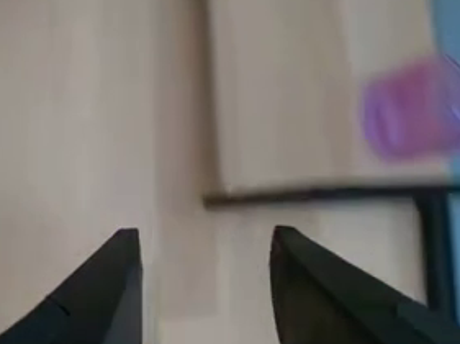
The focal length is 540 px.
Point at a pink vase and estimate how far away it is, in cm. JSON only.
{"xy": [423, 113], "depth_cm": 38.5}
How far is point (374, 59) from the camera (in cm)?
43.0
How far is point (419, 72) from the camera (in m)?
0.396
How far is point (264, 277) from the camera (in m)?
0.432
